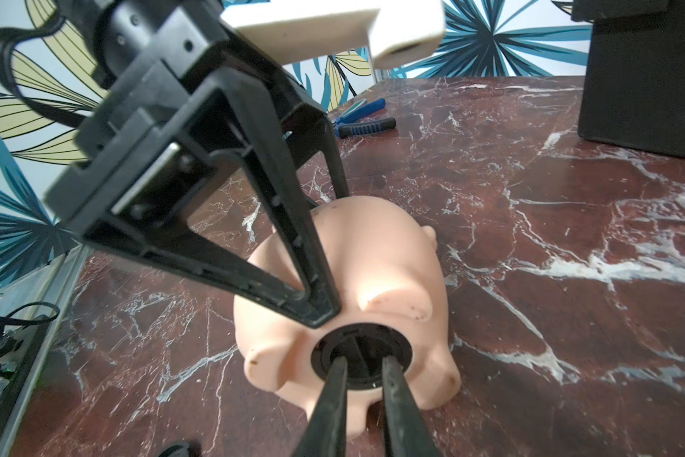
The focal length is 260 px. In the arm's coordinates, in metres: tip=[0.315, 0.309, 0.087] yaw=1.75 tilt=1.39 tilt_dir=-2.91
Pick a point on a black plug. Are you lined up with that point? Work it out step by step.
Black plug: pixel (362, 350)
Where the gripper would land if lowered vertically: (402, 440)
Gap right in the image ≈ -0.004 m
Gap up in the image ≈ 0.013 m
Image right, in the arm's axes = (cos(yaw), sin(yaw)) = (cos(1.75), sin(1.75)) = (-0.178, 0.984)
Image up, in the arm's axes = (-sin(yaw), cos(yaw)) = (-0.984, -0.178)
Move = gap right × image right + gap up × image up = -0.004 × (-0.178, 0.984) + 0.013 × (-0.984, -0.178) = (-0.012, -0.006) m
Goal = tip + move = (0.315, 0.309) + (-0.012, -0.006) = (0.303, 0.303) m
Distance to move = √((-0.012)² + (-0.006)²) = 0.013 m
Lined up (within 0.02 m)? 0.013 < 0.02, so yes
